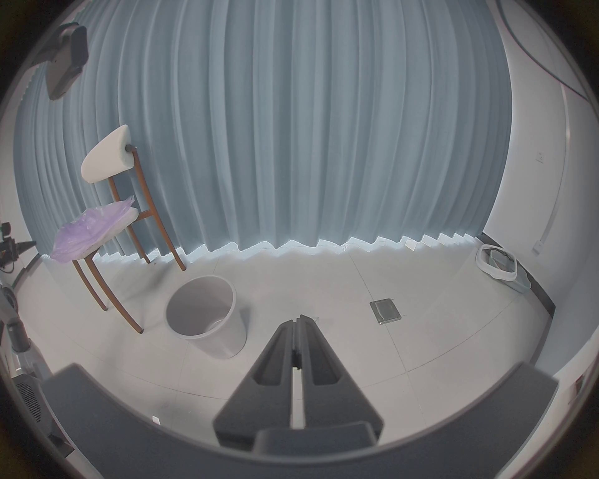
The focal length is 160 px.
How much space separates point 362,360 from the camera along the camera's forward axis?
1.493 ft

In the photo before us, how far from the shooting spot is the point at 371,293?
700 mm

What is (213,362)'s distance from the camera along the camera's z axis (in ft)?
1.441

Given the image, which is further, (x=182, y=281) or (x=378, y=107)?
(x=182, y=281)

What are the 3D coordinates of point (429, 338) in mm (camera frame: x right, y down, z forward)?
(522, 396, 474)

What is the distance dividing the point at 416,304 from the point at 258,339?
2.298ft

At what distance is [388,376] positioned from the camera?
394 millimetres

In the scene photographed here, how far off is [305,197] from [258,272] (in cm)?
46.0

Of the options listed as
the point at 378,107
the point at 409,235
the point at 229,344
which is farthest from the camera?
the point at 409,235

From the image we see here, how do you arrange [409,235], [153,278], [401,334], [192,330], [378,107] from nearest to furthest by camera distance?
1. [192,330]
2. [401,334]
3. [378,107]
4. [153,278]
5. [409,235]

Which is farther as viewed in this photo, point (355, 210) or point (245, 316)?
point (355, 210)

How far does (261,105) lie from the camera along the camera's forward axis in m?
0.581

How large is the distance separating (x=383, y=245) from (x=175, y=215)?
129.0cm

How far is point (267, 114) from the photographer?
569 millimetres

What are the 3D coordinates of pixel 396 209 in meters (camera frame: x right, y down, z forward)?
(0.595, -0.188, 0.895)

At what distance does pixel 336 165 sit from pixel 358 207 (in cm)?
29.5

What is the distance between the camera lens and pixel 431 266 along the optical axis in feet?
2.692

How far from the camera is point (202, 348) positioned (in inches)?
14.47

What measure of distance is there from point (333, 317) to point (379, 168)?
77.0cm

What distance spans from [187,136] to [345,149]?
0.744 meters

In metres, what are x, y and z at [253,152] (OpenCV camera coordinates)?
(-0.224, -0.427, 0.719)

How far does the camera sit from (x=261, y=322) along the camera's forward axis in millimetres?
589

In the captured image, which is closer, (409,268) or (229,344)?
(229,344)
